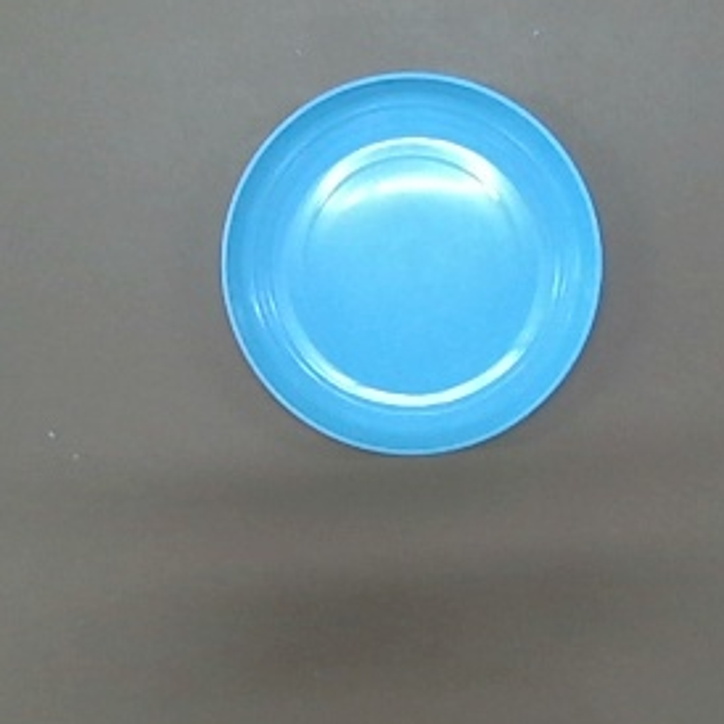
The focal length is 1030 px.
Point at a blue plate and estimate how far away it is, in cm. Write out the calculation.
Position in the image: (410, 225)
Edges: (223, 264), (601, 264)
Size in the image = 601 - 223 = 378 px
Real size ≈ 19.7 cm
Depth = focal length · real size / size in the image = 1030 · 19.7 / 378 = 53.7 cm
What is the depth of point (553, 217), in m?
0.54
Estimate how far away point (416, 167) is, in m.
0.54
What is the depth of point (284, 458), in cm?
57.1
